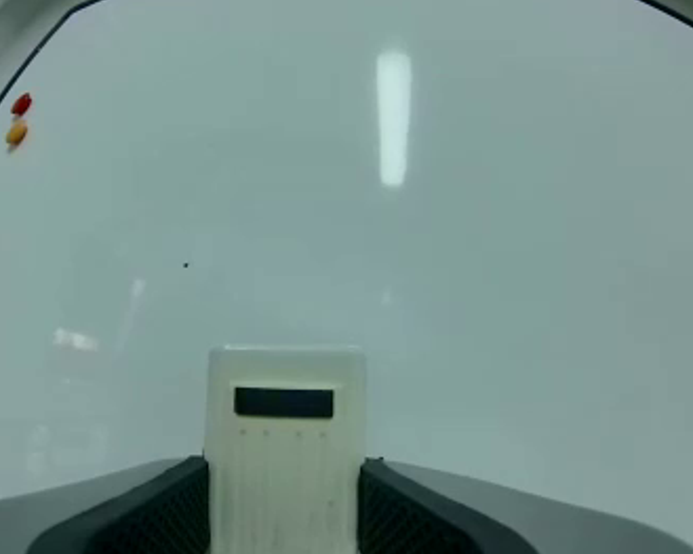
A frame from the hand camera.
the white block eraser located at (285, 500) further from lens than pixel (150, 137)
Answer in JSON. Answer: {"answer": false}
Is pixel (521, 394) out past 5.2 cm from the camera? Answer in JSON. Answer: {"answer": true}
